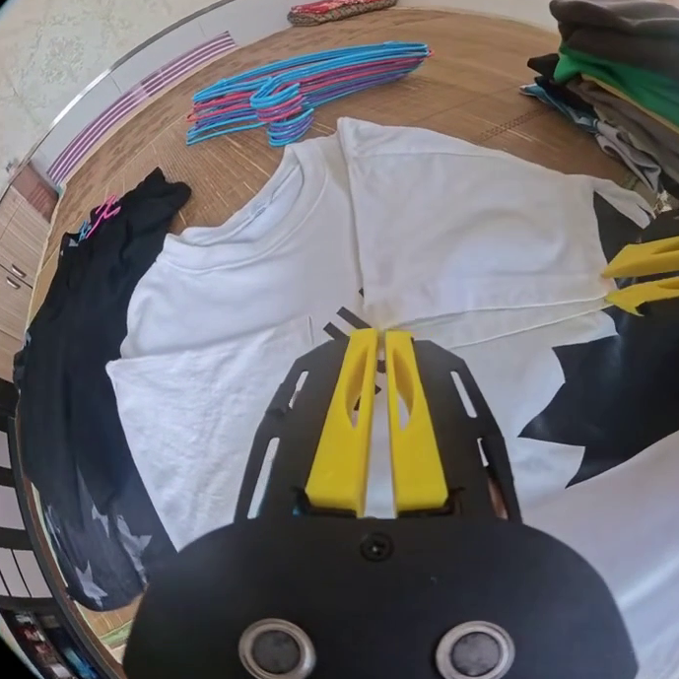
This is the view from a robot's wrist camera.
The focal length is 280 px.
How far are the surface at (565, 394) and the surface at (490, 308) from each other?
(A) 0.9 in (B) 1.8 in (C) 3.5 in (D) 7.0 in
C
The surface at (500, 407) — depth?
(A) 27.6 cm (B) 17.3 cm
B
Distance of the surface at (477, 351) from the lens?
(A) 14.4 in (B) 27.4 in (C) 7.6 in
C
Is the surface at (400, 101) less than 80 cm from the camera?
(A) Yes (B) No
A
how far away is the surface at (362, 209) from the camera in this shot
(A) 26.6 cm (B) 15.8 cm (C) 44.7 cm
A
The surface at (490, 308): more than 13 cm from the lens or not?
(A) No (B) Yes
B
